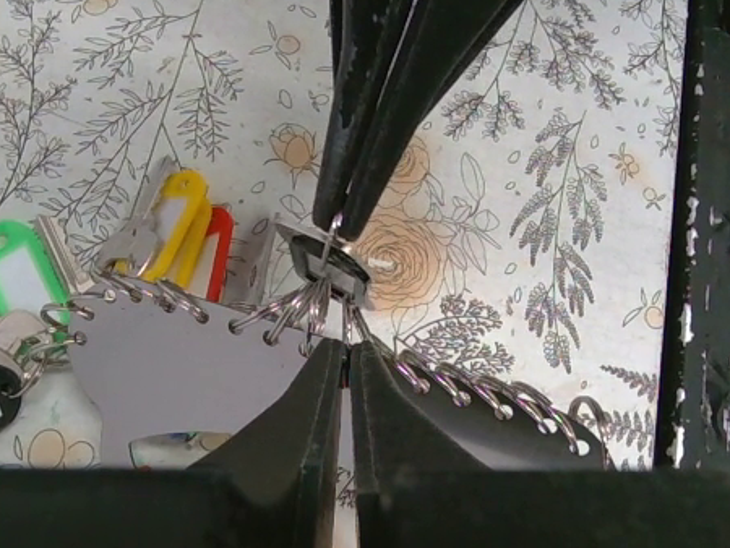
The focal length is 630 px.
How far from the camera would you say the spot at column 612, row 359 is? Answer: 9.0 inches
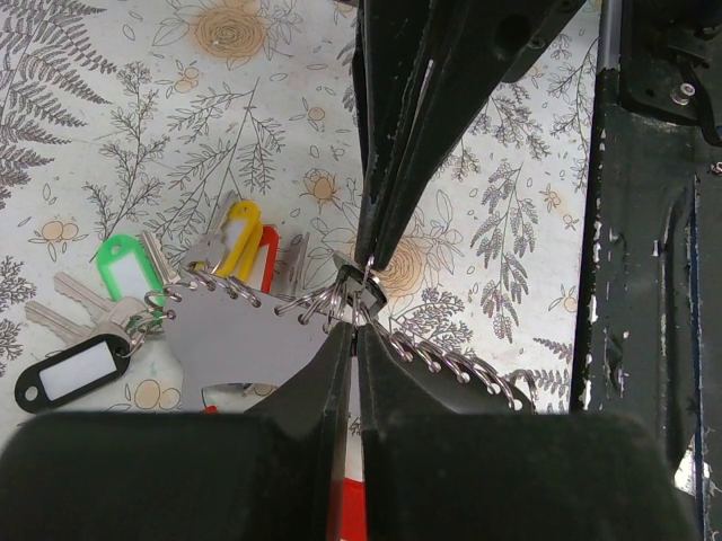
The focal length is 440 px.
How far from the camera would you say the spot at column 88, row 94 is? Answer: 9.3 inches
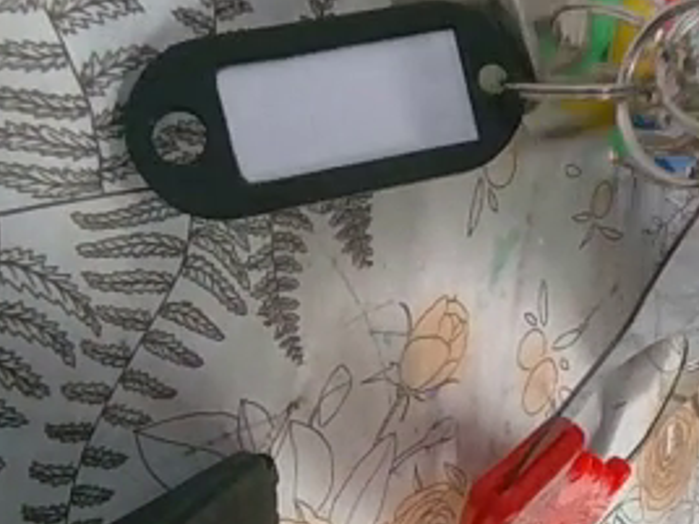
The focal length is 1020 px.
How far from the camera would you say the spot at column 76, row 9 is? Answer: 4.8 inches
